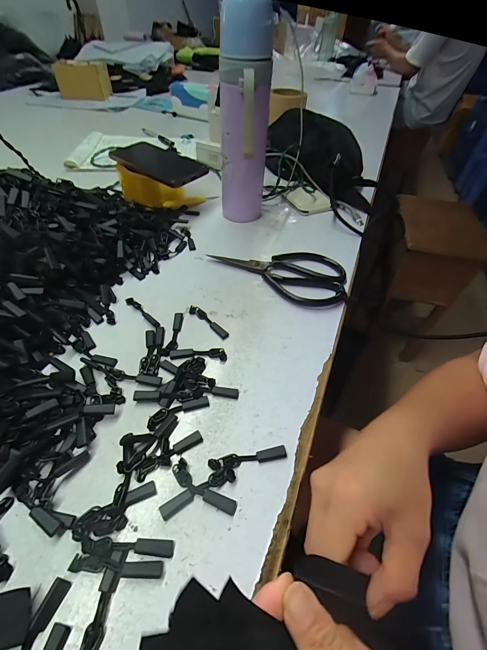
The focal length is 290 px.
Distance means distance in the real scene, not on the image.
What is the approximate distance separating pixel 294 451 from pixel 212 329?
0.484ft

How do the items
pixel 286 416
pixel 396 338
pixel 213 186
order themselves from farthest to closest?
pixel 396 338 > pixel 213 186 > pixel 286 416

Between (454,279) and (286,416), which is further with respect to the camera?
(454,279)

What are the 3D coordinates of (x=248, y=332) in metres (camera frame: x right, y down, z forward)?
(0.005, 0.009, 0.320)

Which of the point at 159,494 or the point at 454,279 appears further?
the point at 454,279

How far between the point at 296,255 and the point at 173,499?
0.32 metres

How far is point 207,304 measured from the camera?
1.133 ft

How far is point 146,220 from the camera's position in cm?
43.3

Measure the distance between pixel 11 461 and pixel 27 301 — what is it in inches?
5.95

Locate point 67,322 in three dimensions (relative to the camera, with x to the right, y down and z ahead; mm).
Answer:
(-185, -2, 307)

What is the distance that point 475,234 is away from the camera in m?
0.91

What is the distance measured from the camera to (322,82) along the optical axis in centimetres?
122.2

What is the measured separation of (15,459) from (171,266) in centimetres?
26.2

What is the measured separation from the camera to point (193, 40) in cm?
130.3

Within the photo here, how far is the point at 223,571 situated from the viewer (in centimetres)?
18.8

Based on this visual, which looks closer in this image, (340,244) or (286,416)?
(286,416)

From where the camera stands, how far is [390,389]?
1309 millimetres

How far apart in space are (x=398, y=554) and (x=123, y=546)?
17.1cm

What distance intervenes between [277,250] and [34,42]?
2550mm

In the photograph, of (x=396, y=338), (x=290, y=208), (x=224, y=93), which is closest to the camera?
(x=224, y=93)

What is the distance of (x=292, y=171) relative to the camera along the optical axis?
0.55 metres

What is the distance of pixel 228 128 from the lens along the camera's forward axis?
14.84 inches

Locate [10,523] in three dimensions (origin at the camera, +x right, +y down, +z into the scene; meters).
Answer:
(-0.161, 0.136, 0.201)
